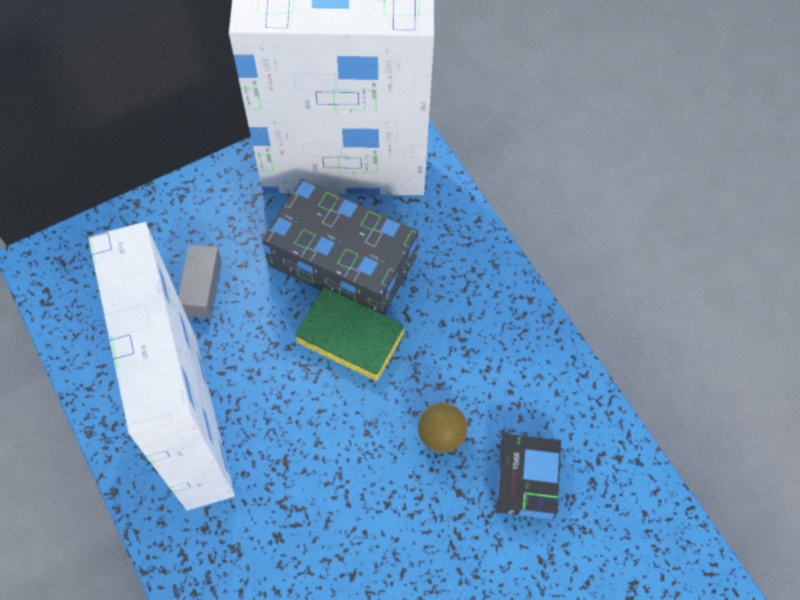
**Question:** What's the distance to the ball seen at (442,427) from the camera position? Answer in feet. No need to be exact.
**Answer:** 4 ft

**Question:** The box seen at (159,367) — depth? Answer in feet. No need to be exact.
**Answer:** 3 ft

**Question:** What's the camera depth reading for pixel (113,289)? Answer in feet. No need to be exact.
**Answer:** 3 ft

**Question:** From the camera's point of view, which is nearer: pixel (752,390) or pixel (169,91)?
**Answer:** pixel (169,91)

